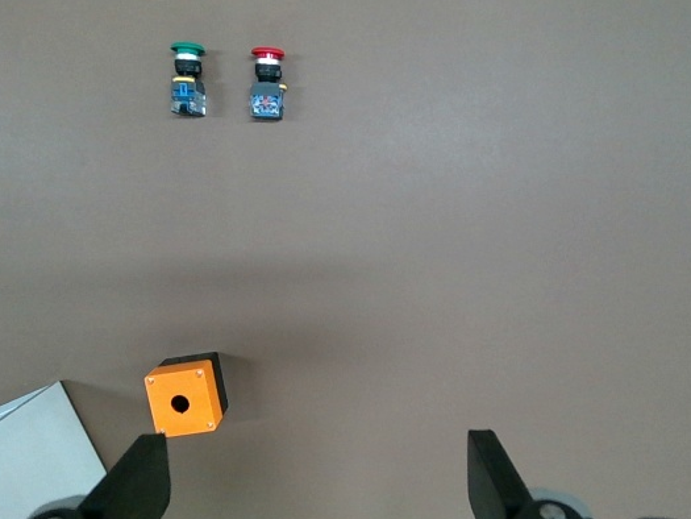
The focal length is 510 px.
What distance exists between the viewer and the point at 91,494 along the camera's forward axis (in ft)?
0.390

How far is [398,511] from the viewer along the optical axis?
69.0cm

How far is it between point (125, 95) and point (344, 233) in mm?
317

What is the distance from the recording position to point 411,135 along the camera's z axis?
61.8cm

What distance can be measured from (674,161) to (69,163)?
2.453 feet

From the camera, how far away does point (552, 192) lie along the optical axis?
0.622 metres

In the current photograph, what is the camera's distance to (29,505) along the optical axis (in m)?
0.532

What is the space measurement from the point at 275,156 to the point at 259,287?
16.6 centimetres

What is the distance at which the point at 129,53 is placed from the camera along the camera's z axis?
0.614 meters

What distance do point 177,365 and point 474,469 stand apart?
1.790ft

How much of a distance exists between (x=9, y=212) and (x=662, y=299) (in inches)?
32.85

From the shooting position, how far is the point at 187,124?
0.625 meters

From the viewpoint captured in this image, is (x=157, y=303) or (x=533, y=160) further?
(x=157, y=303)

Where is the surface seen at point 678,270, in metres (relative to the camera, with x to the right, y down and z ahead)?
(0.419, 0.014, 0.630)

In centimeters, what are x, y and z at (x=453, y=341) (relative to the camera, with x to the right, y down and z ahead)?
(13.8, 10.5, 65.3)

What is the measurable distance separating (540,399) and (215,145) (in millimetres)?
527

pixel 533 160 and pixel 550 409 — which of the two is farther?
pixel 550 409

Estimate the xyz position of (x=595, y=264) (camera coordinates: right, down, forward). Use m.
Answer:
(0.314, 0.006, 0.632)

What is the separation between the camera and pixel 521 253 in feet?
2.078

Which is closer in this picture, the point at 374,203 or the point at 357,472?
the point at 374,203

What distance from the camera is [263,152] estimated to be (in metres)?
0.627
